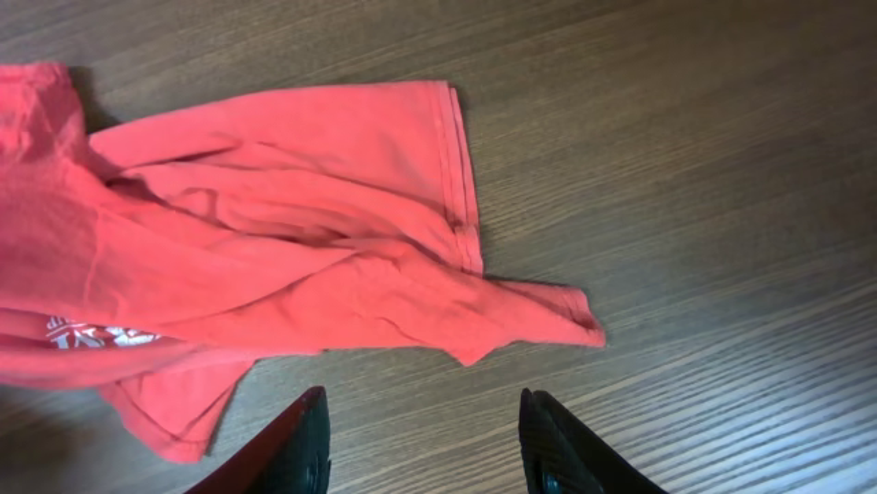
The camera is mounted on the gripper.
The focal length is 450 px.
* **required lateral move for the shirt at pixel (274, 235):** left
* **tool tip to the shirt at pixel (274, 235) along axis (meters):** 0.224
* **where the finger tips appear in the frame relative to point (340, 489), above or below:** above
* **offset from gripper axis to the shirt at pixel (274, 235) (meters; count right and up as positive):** (-0.118, -0.056)
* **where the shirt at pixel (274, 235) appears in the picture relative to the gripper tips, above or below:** above
